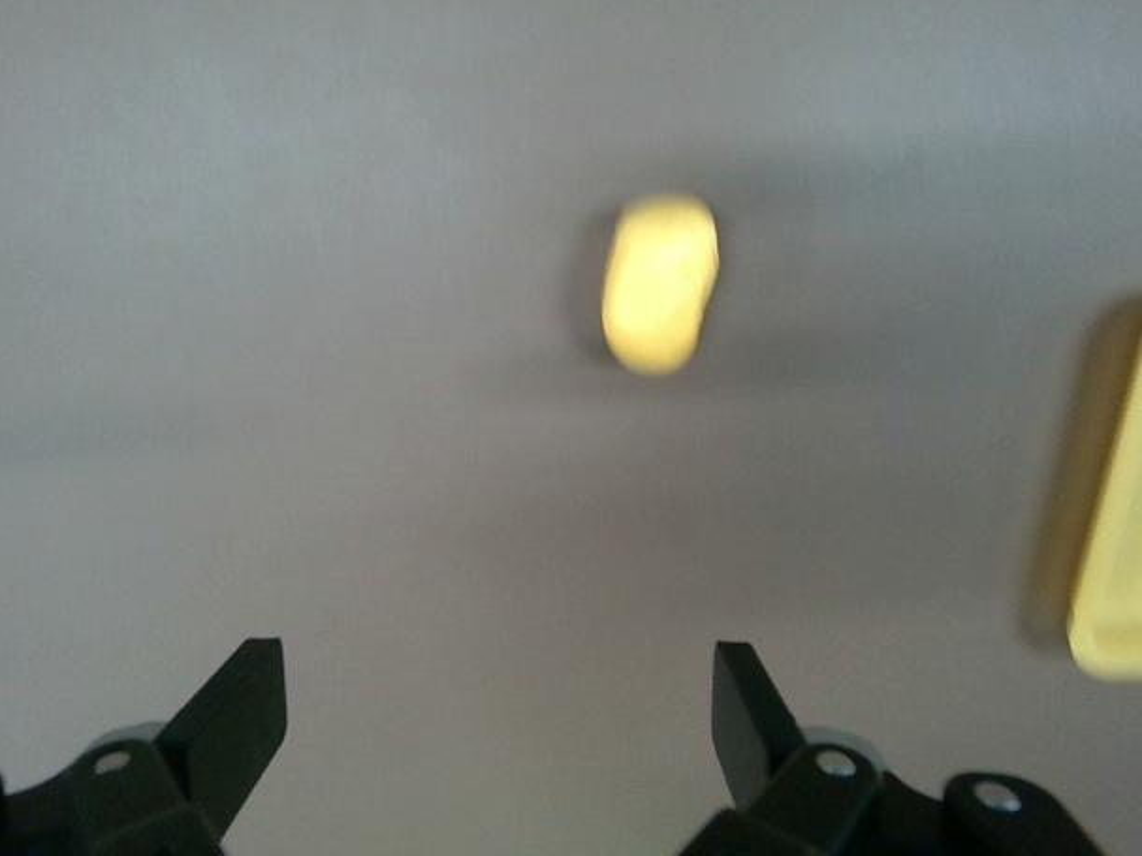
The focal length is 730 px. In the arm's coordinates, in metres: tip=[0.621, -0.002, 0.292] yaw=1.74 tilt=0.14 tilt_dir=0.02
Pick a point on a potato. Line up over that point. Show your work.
Potato: pixel (657, 283)
Where the gripper would land: (537, 412)
Gap right in the picture ≈ 0.065 m
Gap up in the picture ≈ 0.077 m
Picture right, in the arm's axes = (cos(yaw), sin(yaw)) = (cos(1.74), sin(1.74)) = (-0.168, 0.986)
Picture up, in the arm's axes = (-sin(yaw), cos(yaw)) = (-0.986, -0.168)
Move = gap right * picture right + gap up * picture up = 0.065 * (-0.168, 0.986) + 0.077 * (-0.986, -0.168) = (-0.087, 0.051) m
Target = tip + move = (0.621, -0.002) + (-0.087, 0.051) = (0.534, 0.049) m
Distance to move = sqrt((-0.087)^2 + 0.051^2) = 0.101 m
Lined up already (within 0.02 m)? 0.101 >= 0.02, so no
